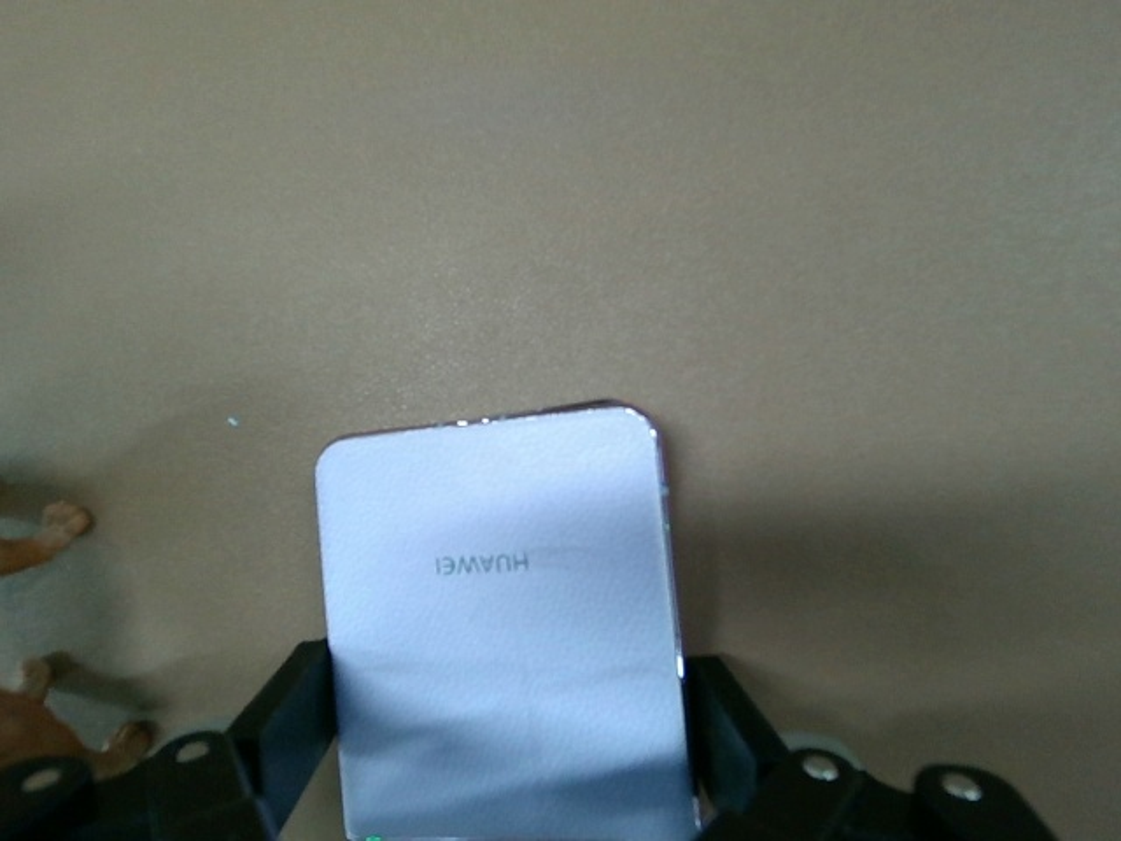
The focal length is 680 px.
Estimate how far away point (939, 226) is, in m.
0.143
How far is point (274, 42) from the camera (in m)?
0.169
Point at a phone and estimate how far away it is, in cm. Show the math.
Position in the image: (503, 638)
Opposite edges: (330, 649), (676, 618)
Size in pixels = sqrt((676 - 330)^2 + (649 - 618)^2) = 347 px
Actual size: about 7.2 cm
Distance from the camera = focal length * actual size / size in pixels = 680 * 7.2 / 347 = 14.1 cm
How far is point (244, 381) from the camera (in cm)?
16.4
